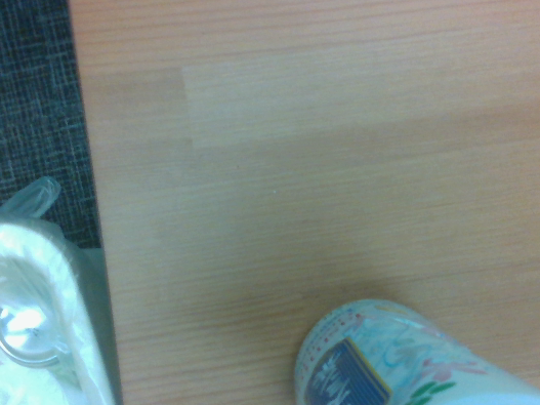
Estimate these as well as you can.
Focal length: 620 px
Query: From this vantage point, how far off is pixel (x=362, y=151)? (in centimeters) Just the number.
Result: 20.5
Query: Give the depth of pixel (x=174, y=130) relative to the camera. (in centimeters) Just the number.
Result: 20.0
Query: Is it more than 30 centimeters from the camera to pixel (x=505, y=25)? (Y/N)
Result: N
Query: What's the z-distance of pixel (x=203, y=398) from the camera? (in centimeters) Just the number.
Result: 20.0
